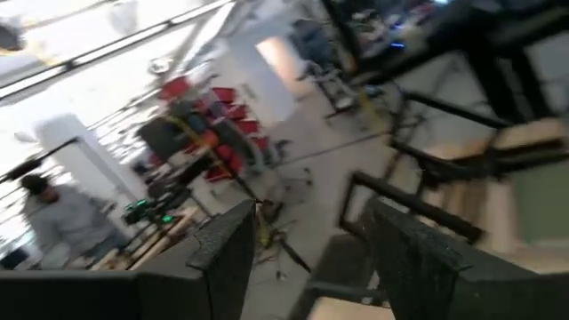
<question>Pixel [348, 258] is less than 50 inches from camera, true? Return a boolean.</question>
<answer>True</answer>
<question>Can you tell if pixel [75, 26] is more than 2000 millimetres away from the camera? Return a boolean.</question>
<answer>True</answer>
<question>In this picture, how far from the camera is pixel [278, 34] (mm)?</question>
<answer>Roughly 4024 millimetres.</answer>
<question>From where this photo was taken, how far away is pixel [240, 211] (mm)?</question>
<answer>Close to 93 millimetres.</answer>
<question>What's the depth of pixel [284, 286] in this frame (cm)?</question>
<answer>Looks like 197 centimetres.</answer>
